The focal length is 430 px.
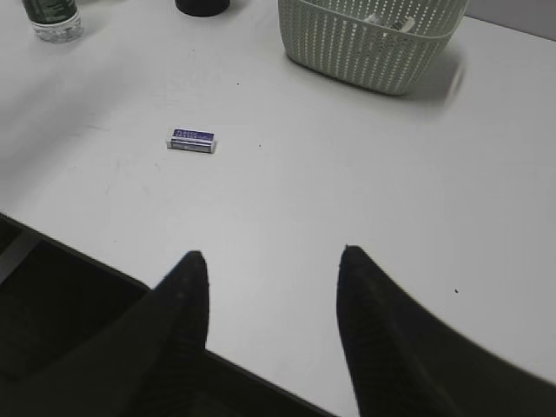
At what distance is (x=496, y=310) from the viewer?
36.1 centimetres

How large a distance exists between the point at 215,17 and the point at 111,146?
26.2 cm

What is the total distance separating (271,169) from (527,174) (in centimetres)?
27.1

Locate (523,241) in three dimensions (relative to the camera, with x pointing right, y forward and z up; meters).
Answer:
(0.229, 0.404, -0.046)

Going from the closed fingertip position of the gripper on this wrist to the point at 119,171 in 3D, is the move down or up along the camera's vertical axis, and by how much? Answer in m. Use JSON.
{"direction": "up", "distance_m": 0.046}

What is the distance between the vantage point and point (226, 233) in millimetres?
393

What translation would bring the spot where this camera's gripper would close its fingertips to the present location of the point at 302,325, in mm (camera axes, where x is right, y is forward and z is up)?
(20, 225, -82)

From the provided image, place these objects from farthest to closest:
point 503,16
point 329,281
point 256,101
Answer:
point 503,16, point 256,101, point 329,281

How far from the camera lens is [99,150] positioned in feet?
1.459

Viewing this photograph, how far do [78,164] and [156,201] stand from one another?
9.4cm

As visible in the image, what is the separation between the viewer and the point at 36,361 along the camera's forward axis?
3.326 feet

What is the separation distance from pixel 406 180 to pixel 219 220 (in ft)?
0.642

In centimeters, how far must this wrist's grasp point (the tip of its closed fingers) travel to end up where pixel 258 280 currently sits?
25.2

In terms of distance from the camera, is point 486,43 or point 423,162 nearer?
point 423,162

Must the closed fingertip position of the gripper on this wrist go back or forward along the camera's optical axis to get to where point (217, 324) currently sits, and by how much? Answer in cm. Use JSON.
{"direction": "forward", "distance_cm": 22.2}

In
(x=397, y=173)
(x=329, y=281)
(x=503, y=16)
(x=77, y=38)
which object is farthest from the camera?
(x=503, y=16)

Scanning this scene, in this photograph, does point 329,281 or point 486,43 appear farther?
point 486,43

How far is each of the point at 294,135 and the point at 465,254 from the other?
210mm

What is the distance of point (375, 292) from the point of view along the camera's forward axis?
0.093 meters

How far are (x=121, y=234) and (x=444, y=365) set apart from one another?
14.30 inches

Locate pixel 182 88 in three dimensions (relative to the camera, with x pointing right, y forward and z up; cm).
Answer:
(-11.6, 51.0, 12.4)

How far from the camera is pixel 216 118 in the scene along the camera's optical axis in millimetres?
482

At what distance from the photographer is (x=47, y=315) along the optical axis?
1078mm

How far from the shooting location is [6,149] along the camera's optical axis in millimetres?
440

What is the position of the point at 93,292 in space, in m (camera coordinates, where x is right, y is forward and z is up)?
(-0.486, 1.120, -0.261)

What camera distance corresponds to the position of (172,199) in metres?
0.413
